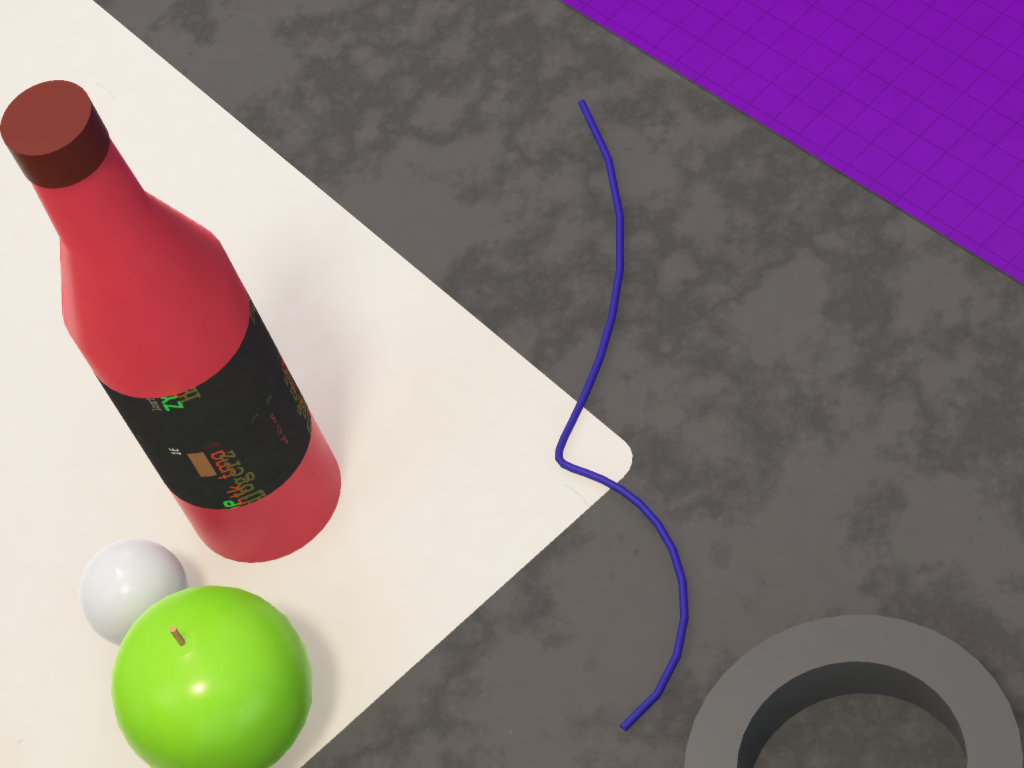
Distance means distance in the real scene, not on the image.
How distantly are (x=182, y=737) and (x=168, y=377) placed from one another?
0.123m

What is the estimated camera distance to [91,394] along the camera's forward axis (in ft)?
3.493

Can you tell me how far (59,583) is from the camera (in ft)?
3.339

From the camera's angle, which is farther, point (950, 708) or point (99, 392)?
point (99, 392)

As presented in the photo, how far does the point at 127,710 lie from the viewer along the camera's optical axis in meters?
0.917

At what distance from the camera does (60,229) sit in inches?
33.85

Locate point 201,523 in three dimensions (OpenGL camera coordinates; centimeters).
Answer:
(-11.5, -5.2, -98.7)

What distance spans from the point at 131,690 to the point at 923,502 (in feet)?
0.943

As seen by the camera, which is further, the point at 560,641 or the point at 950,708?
the point at 560,641

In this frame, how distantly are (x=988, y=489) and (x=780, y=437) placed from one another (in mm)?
80

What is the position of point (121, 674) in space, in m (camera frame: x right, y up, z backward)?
(-0.135, -0.100, -0.921)

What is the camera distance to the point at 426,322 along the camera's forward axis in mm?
1047

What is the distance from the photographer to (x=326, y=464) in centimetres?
99.7

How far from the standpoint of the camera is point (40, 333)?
1088mm

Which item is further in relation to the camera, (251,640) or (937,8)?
(937,8)

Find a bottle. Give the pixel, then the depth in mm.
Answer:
[174,338], 888 mm

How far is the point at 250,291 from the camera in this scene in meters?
1.075

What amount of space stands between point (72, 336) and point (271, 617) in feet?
0.394
